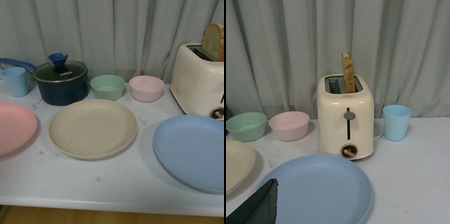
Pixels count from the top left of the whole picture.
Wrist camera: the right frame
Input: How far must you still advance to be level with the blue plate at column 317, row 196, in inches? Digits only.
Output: 9.1
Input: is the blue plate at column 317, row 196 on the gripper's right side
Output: nope
